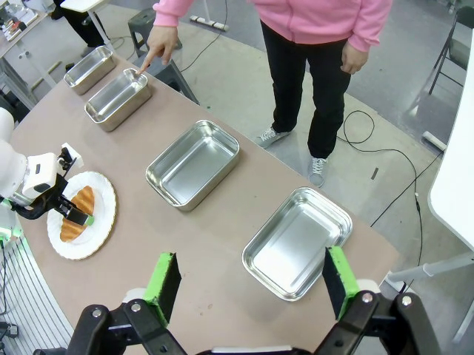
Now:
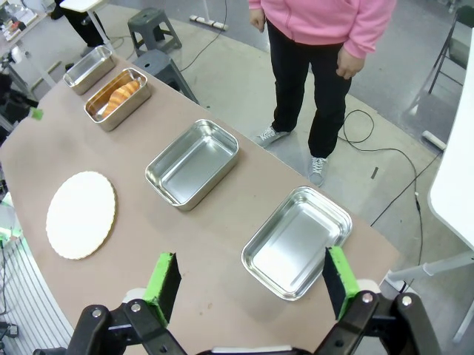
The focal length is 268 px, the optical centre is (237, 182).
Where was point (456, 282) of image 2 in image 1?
[456, 282]
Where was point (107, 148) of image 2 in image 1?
[107, 148]
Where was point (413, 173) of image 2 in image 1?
[413, 174]
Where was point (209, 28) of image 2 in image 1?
[210, 28]
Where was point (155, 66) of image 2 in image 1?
[156, 66]
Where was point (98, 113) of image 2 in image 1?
[98, 113]
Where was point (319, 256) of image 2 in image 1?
[319, 256]
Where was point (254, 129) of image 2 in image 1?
[254, 130]
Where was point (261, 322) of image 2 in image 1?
[262, 323]
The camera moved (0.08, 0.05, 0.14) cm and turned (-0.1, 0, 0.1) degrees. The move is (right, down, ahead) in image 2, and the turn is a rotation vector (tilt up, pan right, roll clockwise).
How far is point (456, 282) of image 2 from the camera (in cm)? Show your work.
In image 1: (456, 282)
Lens distortion: too large to triangulate
Depth by eye ≈ 109.8 cm
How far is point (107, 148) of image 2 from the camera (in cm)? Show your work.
In image 1: (107, 148)
Lens distortion: too large to triangulate
Depth by eye ≈ 64.7 cm
